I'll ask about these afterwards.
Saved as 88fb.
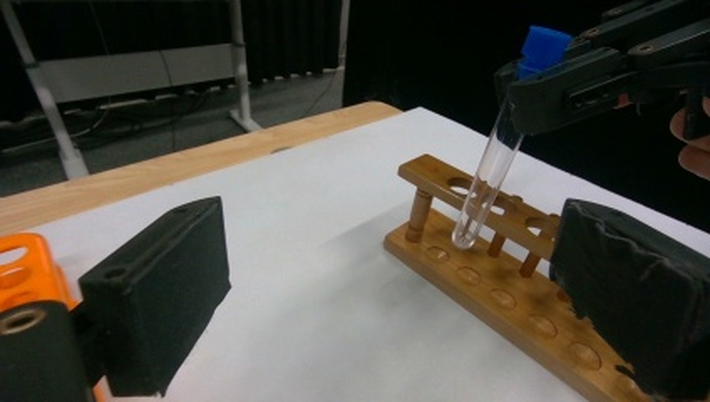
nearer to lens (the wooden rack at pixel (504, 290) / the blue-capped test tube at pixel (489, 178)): the blue-capped test tube
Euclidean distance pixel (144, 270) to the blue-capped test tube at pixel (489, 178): 6.1 inches
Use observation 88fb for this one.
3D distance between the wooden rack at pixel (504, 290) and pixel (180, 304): 10.1 inches
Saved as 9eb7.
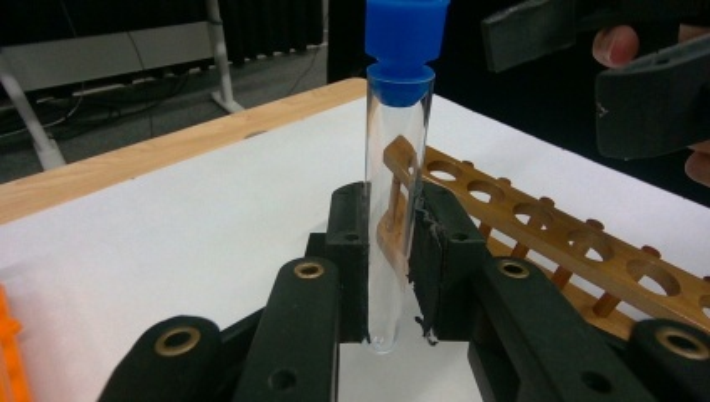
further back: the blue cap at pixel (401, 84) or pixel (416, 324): pixel (416, 324)
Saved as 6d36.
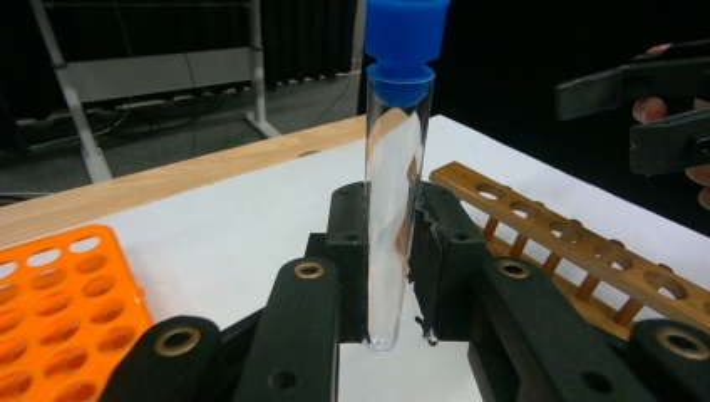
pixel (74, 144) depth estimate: 63.5 inches
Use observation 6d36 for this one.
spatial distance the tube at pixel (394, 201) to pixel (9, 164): 77.1 inches
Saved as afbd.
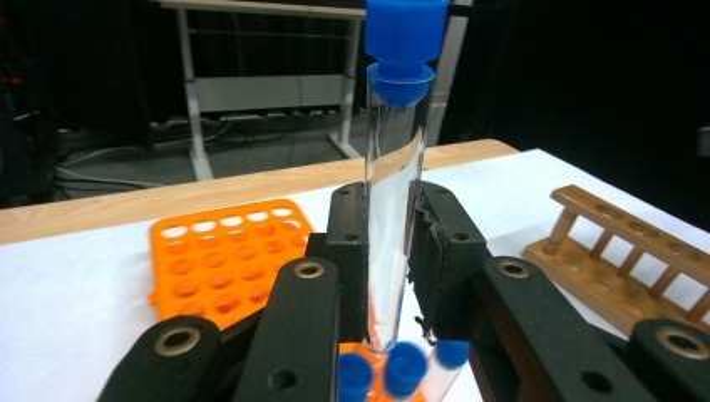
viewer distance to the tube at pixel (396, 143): 2.7 inches
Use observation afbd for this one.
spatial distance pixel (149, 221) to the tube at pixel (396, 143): 14.7 inches
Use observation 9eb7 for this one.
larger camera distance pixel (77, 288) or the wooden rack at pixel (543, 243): pixel (77, 288)
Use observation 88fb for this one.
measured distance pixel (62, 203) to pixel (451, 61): 42.7 inches
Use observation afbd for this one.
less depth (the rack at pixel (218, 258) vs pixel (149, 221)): the rack at pixel (218, 258)
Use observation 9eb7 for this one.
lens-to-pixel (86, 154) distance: 56.3 inches
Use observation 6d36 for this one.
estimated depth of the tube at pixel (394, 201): 3.0 inches
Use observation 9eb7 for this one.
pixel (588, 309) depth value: 9.7 inches
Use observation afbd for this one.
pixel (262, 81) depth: 65.4 inches
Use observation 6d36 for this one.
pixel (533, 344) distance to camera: 2.1 inches
